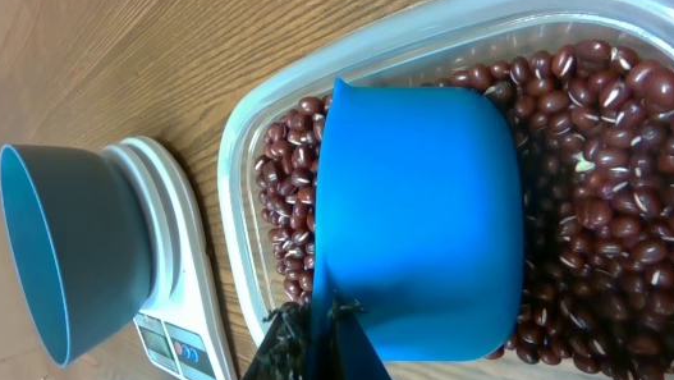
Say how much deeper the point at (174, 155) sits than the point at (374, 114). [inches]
9.4 inches
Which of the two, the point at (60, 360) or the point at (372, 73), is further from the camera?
the point at (60, 360)
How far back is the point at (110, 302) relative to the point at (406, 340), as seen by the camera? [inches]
7.2 inches
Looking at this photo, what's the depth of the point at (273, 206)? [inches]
5.9 inches
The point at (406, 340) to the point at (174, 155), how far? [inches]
11.5 inches
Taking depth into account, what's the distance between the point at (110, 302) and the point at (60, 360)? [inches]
2.9 inches
